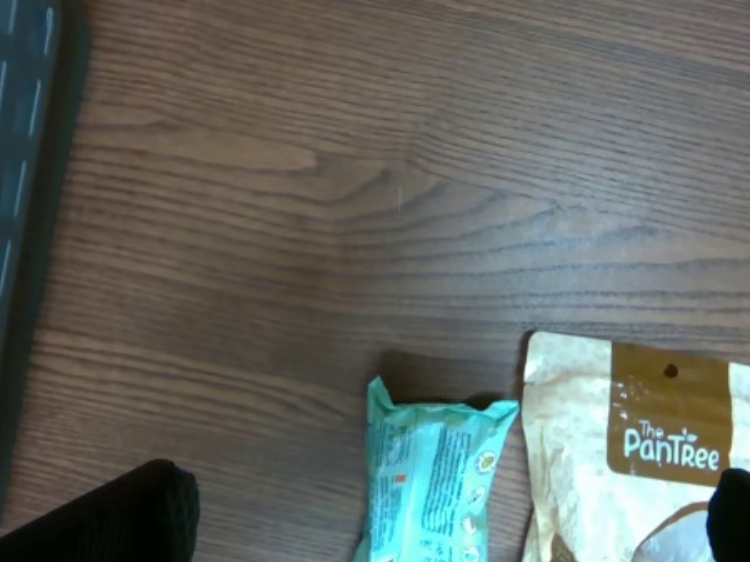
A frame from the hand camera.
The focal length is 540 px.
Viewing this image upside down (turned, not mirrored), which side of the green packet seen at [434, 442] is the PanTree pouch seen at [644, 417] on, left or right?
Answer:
left
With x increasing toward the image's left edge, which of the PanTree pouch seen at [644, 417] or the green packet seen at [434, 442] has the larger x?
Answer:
the green packet
